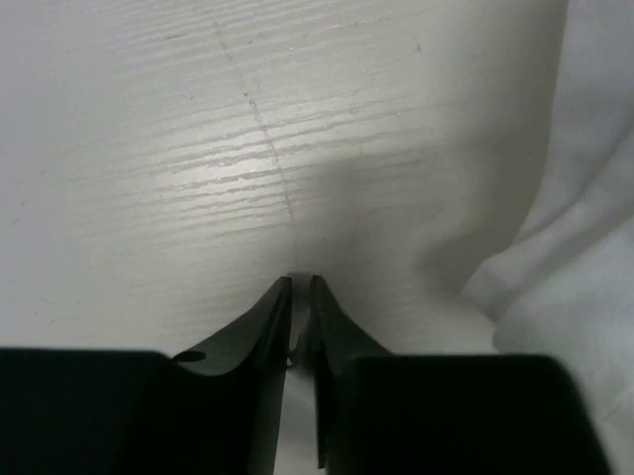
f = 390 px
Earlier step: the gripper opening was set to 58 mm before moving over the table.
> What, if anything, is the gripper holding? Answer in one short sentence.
The gripper doesn't appear to be holding anything.
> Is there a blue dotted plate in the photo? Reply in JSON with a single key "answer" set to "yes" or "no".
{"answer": "no"}
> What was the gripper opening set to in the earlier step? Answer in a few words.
58 mm
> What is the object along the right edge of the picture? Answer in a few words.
A piece of white cloth
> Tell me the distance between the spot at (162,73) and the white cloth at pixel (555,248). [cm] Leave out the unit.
13.5
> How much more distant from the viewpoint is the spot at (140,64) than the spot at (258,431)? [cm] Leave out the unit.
6.6
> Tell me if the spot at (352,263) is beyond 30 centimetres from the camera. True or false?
false
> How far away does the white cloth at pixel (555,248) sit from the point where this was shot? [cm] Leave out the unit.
8.7
